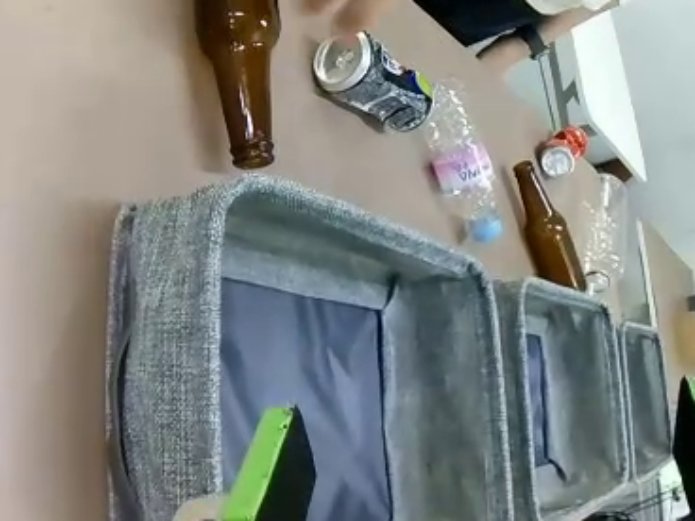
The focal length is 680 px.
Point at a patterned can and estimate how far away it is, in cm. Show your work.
Pixel: (357, 72)
Opposite edges: (351, 109), (392, 57)
Apparent size = √((392 − 351)² + (109 − 57)²) = 66 px
True size ≈ 5.2 cm
Distance = focal length × true size ÷ apparent size = 680 × 5.2 ÷ 66 = 53.6 cm
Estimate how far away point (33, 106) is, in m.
0.298
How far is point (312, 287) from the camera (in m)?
0.453
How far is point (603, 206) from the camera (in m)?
1.138
